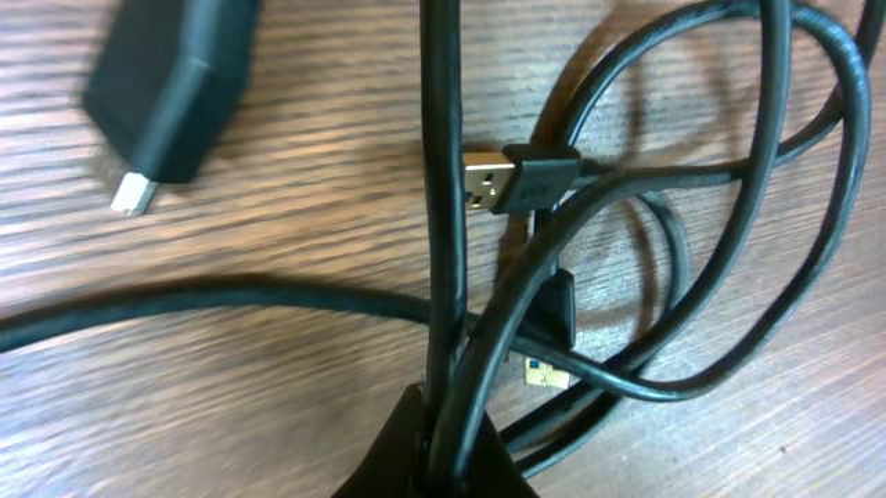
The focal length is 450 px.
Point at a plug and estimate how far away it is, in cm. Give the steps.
Position in the image: (170, 71)
Opposite edges: (94, 67), (226, 121)
Apparent size = √((226 - 94)² + (121 - 67)²) = 143 px
Actual size ≈ 2.0 cm
Depth = focal length × actual size / apparent size = 450 × 2.0 / 143 = 6.3 cm
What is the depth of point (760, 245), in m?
0.166
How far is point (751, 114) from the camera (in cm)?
14.5
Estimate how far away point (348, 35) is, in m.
0.089
